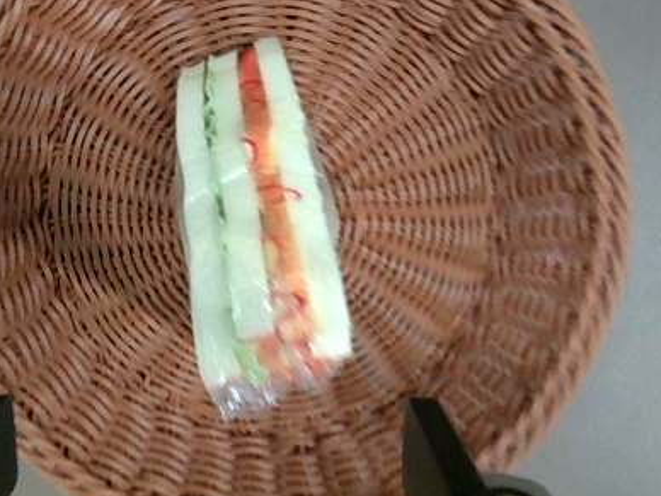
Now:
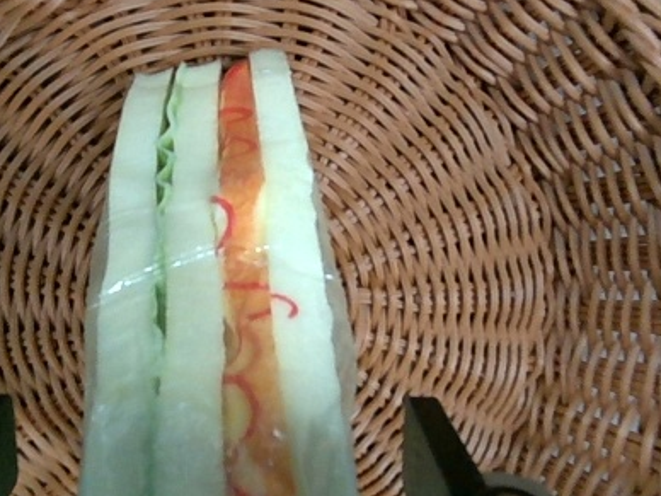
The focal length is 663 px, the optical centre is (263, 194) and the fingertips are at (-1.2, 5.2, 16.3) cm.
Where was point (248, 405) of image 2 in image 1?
[277, 248]
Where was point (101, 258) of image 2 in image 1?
[179, 185]
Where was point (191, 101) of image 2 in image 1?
[220, 80]
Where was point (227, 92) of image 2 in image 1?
[243, 71]
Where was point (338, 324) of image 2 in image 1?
[326, 202]
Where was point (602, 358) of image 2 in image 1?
[533, 215]
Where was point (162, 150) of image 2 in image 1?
[206, 115]
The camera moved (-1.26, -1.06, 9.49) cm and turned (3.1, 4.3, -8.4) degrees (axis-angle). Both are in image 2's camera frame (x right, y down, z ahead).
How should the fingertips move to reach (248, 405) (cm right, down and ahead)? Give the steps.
Match in image 1: (277, 248)
Lens distortion: small
Without the rotation = (277, 248) rotated by (-3.1, -4.3, 8.4) degrees = (217, 282)
Shift in y = 282 - 405 = -123 px
Pixels from centre = 282 - 194 = 88 px
Depth = (focal length * move down - pixels from centre * move ahead) / shift = (663 * (-1.06) - 88 * 9.49) / (-123) = (-702.78 - 835.12) / (-123) = -1537.9 / (-123) = 12.5 cm
Right of the camera = (x - centre x) * depth / focal length = (248 - 263) * 12.5 / 663 = -0.3 cm
Down from the camera = (y - centre y) * depth / focal length = (405 - 194) * 12.5 / 663 = 4.0 cm
Offset = (right, down, depth) - fingertips = (-0.3, 4.0, 12.5) - (-1.2, 5.2, 16.3) = (0.9, -1.2, -3.8) cm
Between the fingers? no
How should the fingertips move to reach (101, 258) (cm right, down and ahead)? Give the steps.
Match in image 1: (179, 185)
Lens distortion: small
Without the rotation = (179, 185) rotated by (-3.1, -4.3, 8.4) degrees = (128, 205)
Shift in y = 205 - 258 = -53 px
Pixels from centre = 205 - 194 = 11 px
Depth = (focal length * move down - pixels from centre * move ahead) / shift = (663 * (-1.06) - 11 * 9.49) / (-53) = (-702.78 - 104.39) / (-53) = -807.17 / (-53) = 15.2 cm
Right of the camera = (x - centre x) * depth / focal length = (101 - 263) * 15.2 / 663 = -3.7 cm
Down from the camera = (y - centre y) * depth / focal length = (258 - 194) * 15.2 / 663 = 1.5 cm
Offset = (right, down, depth) - fingertips = (-3.7, 1.5, 15.2) - (-1.2, 5.2, 16.3) = (-2.5, -3.7, -1.1) cm
Between the fingers? no
